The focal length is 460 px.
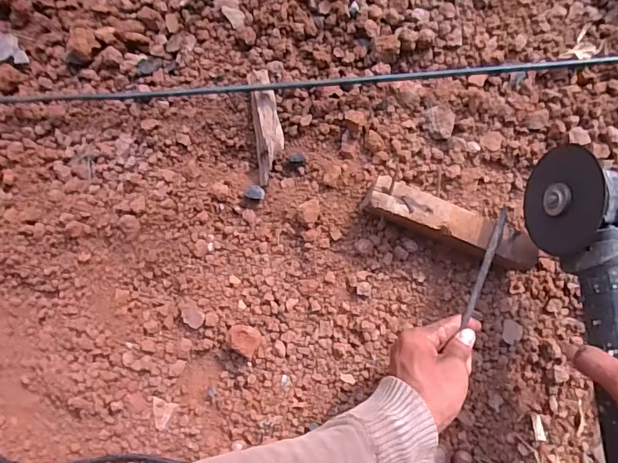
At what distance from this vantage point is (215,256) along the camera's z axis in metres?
0.548

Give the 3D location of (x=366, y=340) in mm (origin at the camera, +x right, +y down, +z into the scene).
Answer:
(66, 125, 522)

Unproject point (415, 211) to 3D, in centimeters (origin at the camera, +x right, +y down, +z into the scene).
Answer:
(11.1, -2.1, 47.6)

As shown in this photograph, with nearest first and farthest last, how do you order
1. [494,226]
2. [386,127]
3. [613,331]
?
[613,331], [494,226], [386,127]

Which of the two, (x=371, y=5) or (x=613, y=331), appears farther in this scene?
(x=371, y=5)

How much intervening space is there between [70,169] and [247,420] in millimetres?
373

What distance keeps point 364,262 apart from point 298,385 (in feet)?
0.533

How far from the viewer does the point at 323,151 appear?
549 millimetres

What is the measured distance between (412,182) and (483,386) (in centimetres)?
24.3

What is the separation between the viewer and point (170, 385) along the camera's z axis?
1.772ft

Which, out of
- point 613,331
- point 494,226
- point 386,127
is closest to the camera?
point 613,331

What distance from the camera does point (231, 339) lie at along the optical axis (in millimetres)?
521

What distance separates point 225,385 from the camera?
0.538 meters

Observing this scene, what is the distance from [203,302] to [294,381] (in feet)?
0.460

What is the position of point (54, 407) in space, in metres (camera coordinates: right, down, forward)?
(-0.303, 0.209, 0.544)

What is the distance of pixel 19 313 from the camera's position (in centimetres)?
57.6

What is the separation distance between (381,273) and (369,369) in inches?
4.35

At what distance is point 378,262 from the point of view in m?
0.530

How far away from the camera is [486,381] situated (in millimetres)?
513

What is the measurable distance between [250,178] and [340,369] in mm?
250

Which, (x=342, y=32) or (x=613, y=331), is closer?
(x=613, y=331)

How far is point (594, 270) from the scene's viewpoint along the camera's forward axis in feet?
1.274
